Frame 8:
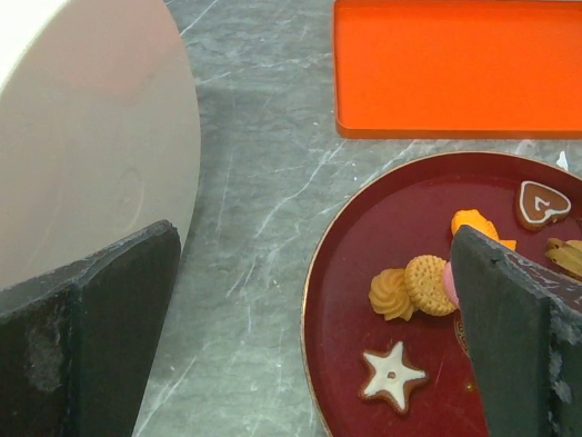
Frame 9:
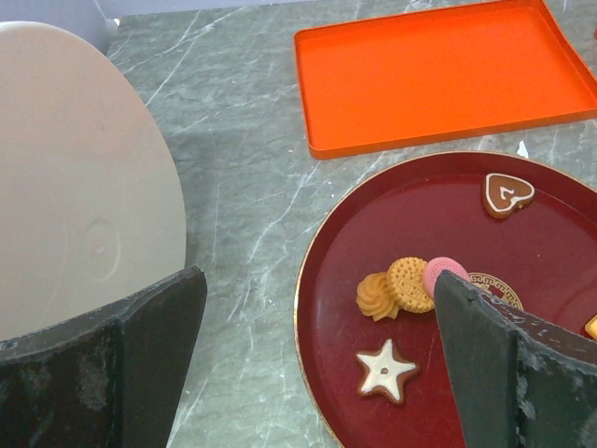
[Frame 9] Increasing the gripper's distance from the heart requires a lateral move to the left.
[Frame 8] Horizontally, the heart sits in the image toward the right.
